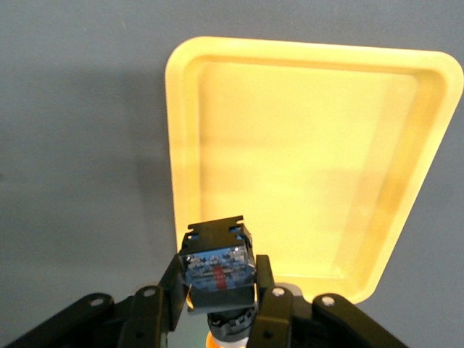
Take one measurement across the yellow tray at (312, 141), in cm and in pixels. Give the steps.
Actual size: about 26.4 cm
Edge pixels: (171, 162), (423, 179)
Size in the image = sqrt((423 - 171)^2 + (179 - 162)^2) = 253 px
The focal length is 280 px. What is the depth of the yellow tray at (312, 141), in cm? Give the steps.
Depth = focal length * actual size / size in the image = 280 * 26.4 / 253 = 29.2 cm
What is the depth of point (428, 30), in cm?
25.0
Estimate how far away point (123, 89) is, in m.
0.283
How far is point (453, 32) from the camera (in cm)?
25.0
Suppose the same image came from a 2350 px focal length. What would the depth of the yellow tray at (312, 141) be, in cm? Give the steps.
Depth = focal length * actual size / size in the image = 2350 * 26.4 / 253 = 245.2 cm
